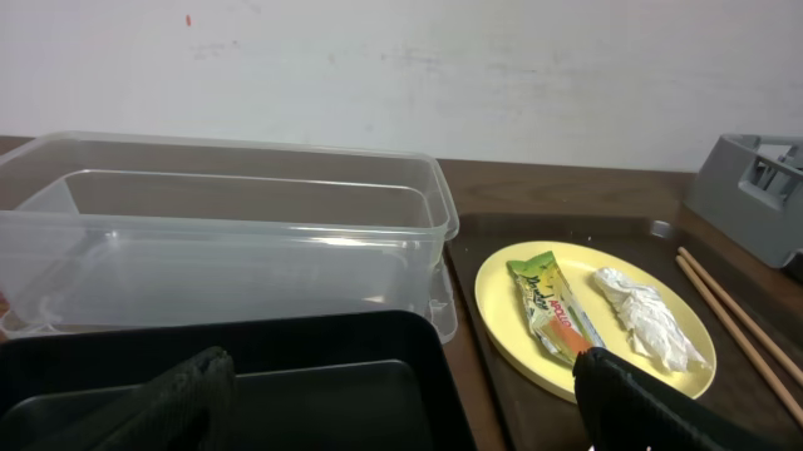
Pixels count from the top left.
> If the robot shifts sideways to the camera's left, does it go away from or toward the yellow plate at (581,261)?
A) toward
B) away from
B
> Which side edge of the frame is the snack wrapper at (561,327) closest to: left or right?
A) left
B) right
B
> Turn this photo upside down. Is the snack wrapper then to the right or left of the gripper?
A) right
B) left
B
